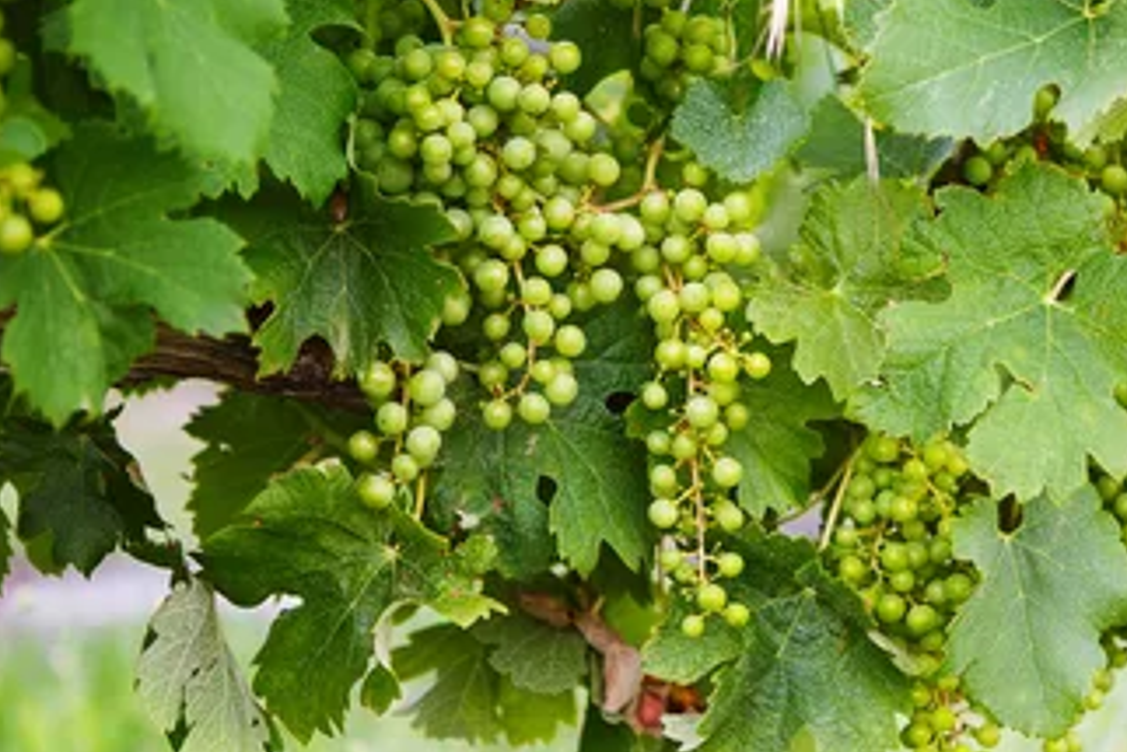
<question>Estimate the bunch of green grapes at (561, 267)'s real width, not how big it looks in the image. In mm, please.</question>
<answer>145 millimeters.</answer>
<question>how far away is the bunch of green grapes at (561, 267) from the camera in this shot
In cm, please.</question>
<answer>96.5 centimeters.</answer>
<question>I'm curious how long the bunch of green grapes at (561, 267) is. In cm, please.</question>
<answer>22.4 centimeters.</answer>
